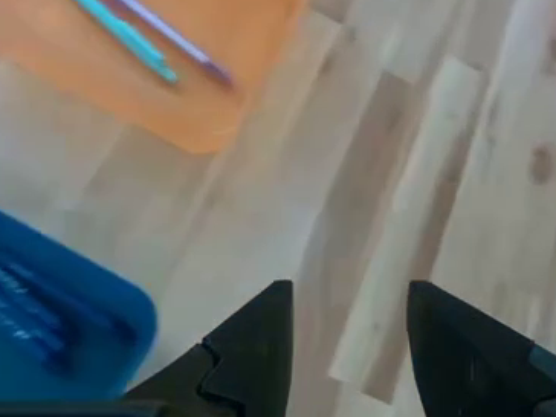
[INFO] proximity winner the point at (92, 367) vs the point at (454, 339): point at (454, 339)
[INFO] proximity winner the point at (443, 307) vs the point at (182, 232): point at (443, 307)
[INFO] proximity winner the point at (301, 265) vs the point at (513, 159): point at (301, 265)
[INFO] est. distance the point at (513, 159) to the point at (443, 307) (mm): 344
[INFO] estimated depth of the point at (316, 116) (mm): 357
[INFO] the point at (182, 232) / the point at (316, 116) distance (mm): 128
